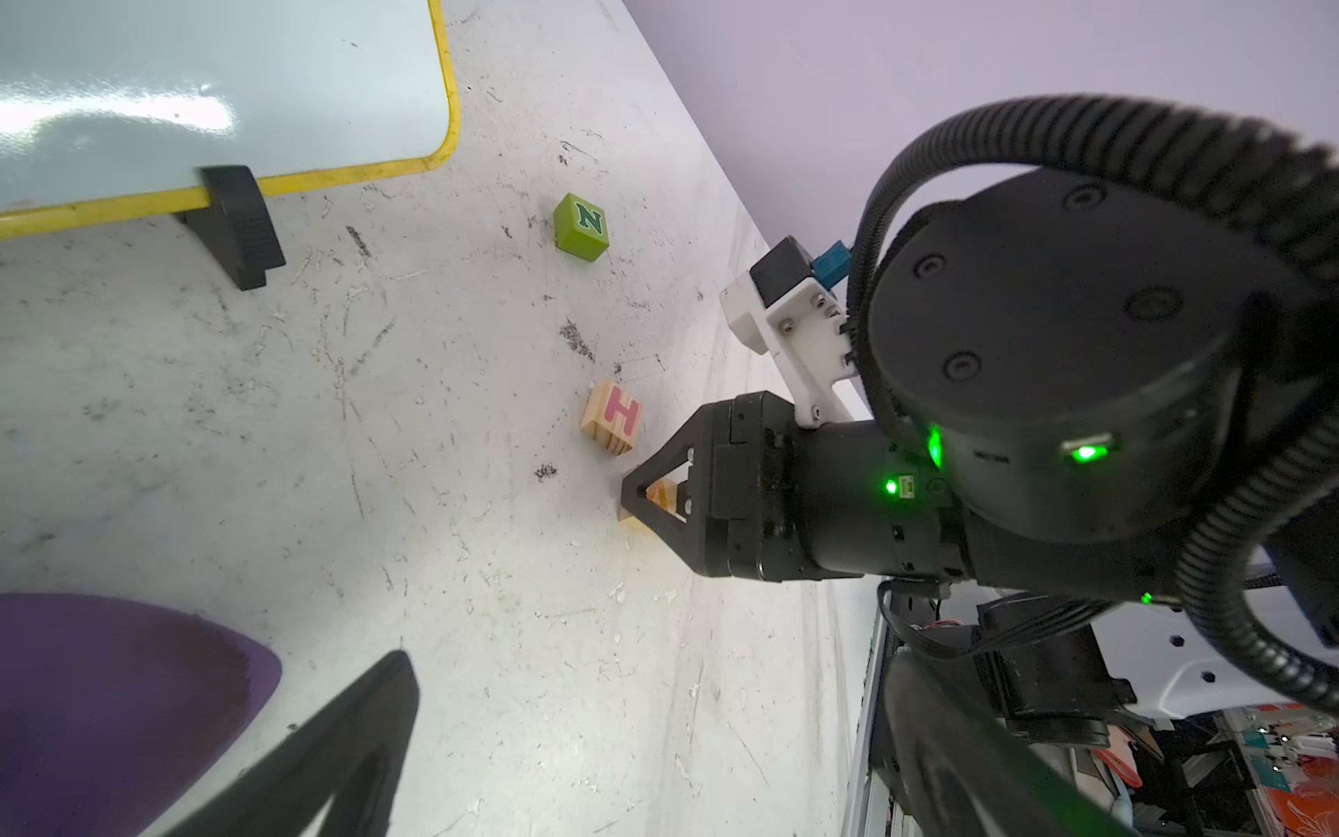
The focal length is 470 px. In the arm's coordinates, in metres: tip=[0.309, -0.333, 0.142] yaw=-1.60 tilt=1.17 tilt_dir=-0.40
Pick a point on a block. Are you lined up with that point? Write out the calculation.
Block: at (664, 496)
Where the gripper would land if lowered vertically: (441, 705)
Error right in the picture ≈ 0.085 m
Error up in the picture ≈ 0.092 m
Picture right, in the arm's axes = (cos(yaw), sin(yaw)) = (cos(-1.60), sin(-1.60)) = (-0.029, -1.000)
Picture up, in the arm's axes = (-sin(yaw), cos(yaw)) = (1.000, -0.029)
Move = error right * picture right + error up * picture up = 0.085 * (-0.029, -1.000) + 0.092 * (1.000, -0.029) = (0.090, -0.088) m
Target = tip + move = (0.309, -0.333) + (0.090, -0.088) = (0.399, -0.421) m
Distance to move = sqrt(0.090^2 + (-0.088)^2) = 0.126 m
Lined up (within 0.02 m)? 0.126 >= 0.02, so no
